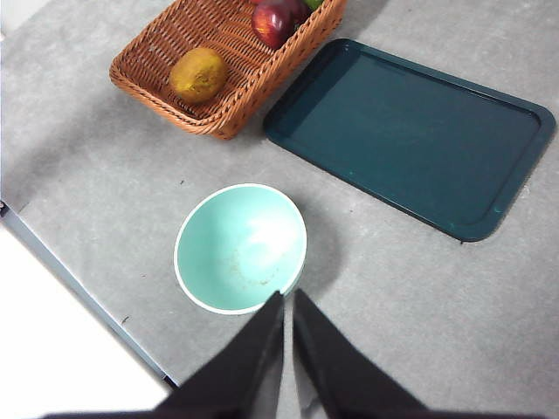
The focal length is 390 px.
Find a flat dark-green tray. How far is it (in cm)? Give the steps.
Location: (410, 135)
Edges: (302, 71), (524, 185)
Span in the image = sqrt((524 - 302)**2 + (185 - 71)**2) = 250 px
True span ~ 27.1 cm
Distance from the camera = focal length * true span / span in the image = 390 * 27.1 / 250 = 42.3 cm
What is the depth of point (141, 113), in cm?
51.8
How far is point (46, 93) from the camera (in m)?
0.578
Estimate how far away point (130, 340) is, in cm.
38.7
